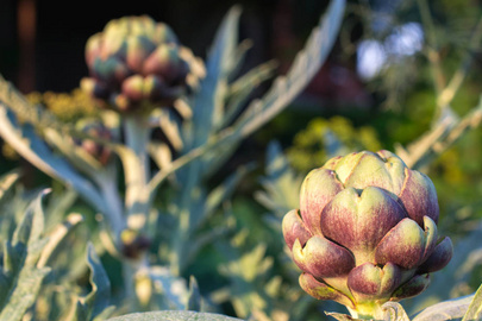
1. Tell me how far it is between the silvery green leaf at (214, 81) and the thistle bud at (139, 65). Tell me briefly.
Just about 10.0 cm.
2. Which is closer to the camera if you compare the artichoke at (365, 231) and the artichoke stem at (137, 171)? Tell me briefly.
The artichoke is closest.
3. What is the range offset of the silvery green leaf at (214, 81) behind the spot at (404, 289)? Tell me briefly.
Roughly 30.6 cm farther from the camera.
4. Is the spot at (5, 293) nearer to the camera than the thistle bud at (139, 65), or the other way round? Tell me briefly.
The spot at (5, 293) is closer.
